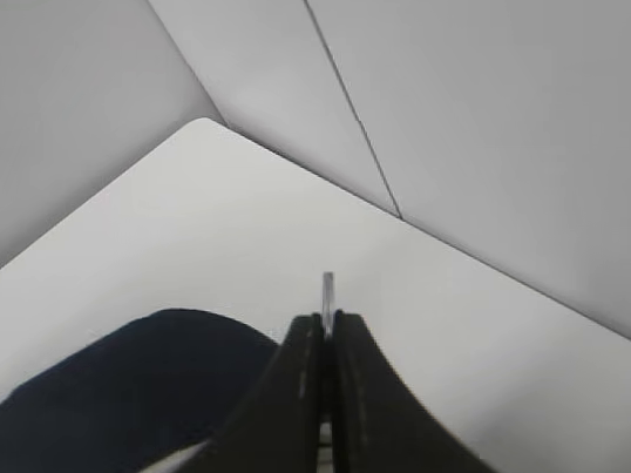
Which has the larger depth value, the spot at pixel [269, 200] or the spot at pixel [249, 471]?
the spot at pixel [269, 200]

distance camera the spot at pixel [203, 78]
approximately 0.744 m

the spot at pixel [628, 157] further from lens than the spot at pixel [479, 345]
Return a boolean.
false

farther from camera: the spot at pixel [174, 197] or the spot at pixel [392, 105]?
the spot at pixel [174, 197]

